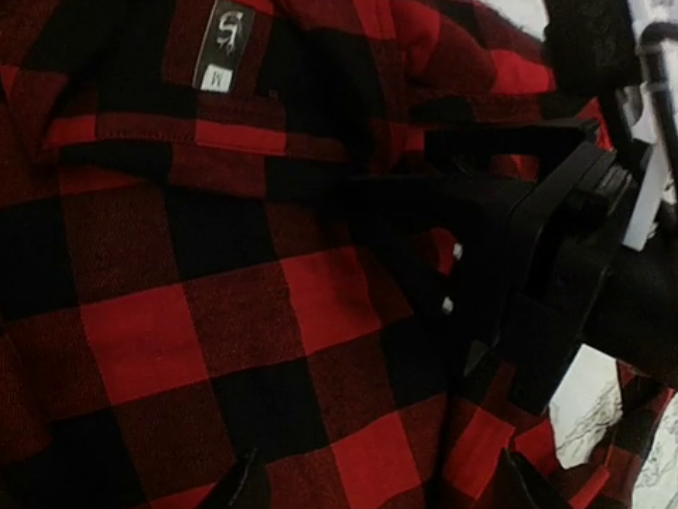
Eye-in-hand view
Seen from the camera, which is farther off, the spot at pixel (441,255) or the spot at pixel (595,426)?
spot at pixel (595,426)

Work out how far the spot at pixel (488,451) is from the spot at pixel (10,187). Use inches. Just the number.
9.0

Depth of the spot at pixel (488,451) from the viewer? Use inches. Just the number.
8.0

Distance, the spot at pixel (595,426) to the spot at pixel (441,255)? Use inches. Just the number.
7.4

